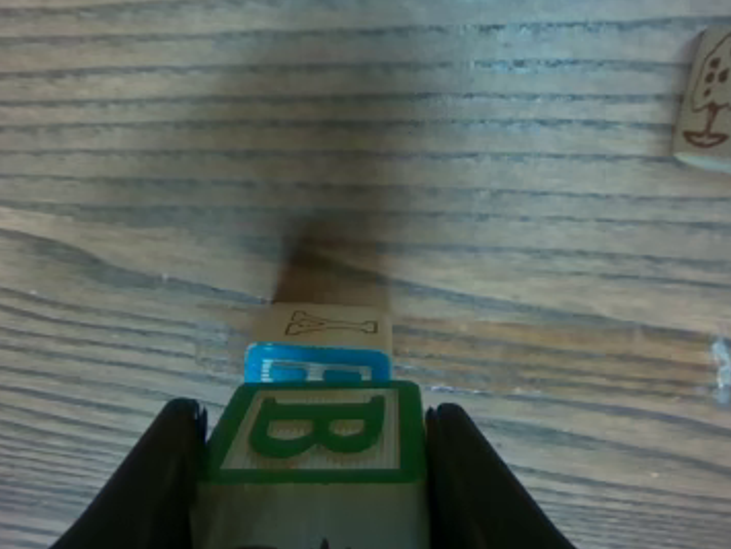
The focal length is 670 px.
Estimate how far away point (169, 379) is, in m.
0.169
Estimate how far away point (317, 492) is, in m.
0.074
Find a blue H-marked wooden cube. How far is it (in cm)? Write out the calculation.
Position in the image: (317, 342)
Endpoints: (253, 343), (391, 343)
Apparent size = 391 − 253 = 138 px
Physical size ≈ 2.8 cm
Depth = focal length × physical size / apparent size = 670 × 2.8 / 138 = 13.6 cm
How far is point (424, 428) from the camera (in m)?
0.086
